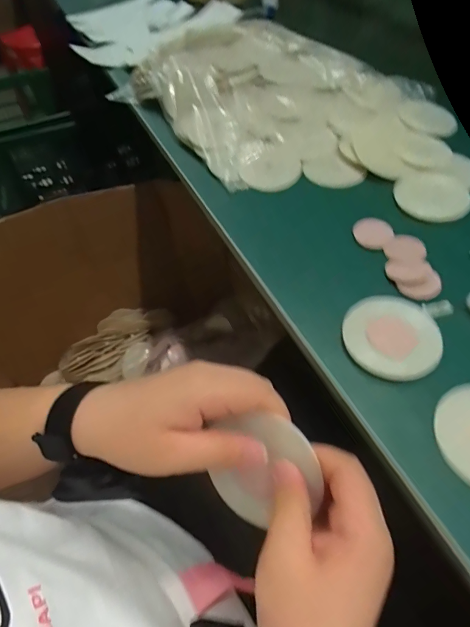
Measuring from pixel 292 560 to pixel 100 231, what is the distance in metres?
0.872

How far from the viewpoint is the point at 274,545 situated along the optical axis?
0.224m

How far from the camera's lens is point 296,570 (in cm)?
21.3

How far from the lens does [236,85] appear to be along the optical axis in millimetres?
611

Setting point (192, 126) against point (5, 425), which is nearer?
point (5, 425)

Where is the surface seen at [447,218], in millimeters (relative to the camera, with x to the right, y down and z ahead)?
(250, -112, 465)

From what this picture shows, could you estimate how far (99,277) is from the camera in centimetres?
109.0

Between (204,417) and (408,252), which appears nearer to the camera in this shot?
(204,417)

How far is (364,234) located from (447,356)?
6.61 inches

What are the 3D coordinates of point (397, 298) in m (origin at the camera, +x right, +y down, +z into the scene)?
(0.163, -0.015, 0.396)

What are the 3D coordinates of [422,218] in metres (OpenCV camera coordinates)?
(0.222, -0.113, 0.465)

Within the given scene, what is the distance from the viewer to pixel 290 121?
1.908 ft

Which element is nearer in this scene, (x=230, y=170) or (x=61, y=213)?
(x=230, y=170)

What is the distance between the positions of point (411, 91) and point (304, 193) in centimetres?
25.7

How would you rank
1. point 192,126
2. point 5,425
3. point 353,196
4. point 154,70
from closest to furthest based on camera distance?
point 5,425
point 353,196
point 192,126
point 154,70

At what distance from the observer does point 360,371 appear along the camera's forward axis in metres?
0.355

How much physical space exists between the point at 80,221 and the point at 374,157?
63.7 cm

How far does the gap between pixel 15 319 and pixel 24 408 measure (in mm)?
864

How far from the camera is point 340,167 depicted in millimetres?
523

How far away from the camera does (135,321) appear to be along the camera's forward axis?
1.014m

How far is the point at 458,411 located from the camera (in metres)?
0.327

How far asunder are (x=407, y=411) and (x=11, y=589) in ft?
0.977

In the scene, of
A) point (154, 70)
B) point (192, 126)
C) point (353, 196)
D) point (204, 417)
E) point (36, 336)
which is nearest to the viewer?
point (204, 417)
